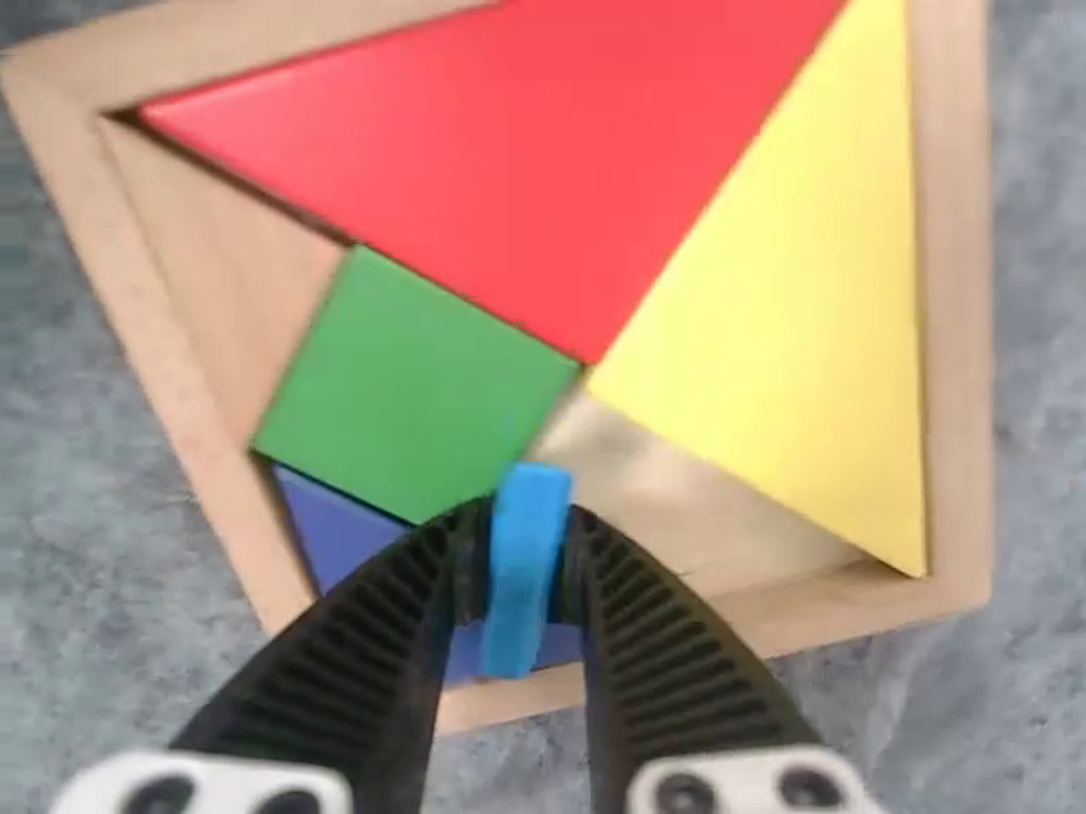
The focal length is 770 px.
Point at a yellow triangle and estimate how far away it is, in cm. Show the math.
Position in the image: (798, 324)
Edge pixels: (646, 295), (919, 288)
Span in the image = sqrt((919 - 646)**2 + (295 - 288)**2) = 273 px
True span ~ 4.4 cm
Depth = focal length * true span / span in the image = 770 * 4.4 / 273 = 12.4 cm
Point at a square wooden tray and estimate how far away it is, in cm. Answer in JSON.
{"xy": [951, 340], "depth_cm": 12.5}
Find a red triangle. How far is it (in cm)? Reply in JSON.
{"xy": [511, 138], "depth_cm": 10.6}
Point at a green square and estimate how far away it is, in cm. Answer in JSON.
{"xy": [399, 390], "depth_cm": 11.8}
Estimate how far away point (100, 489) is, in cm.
13.0
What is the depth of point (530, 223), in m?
0.110
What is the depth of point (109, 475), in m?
0.129
